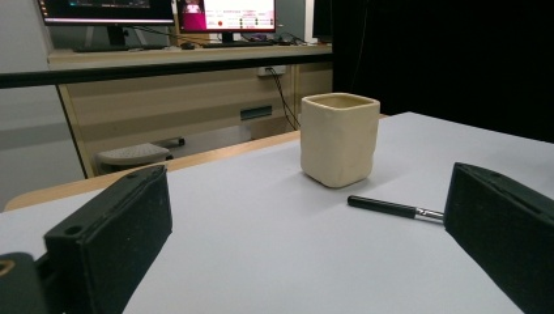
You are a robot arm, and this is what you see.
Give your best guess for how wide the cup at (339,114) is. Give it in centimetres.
roughly 9.5 cm
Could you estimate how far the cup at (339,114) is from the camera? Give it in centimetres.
It's 32.3 cm away.
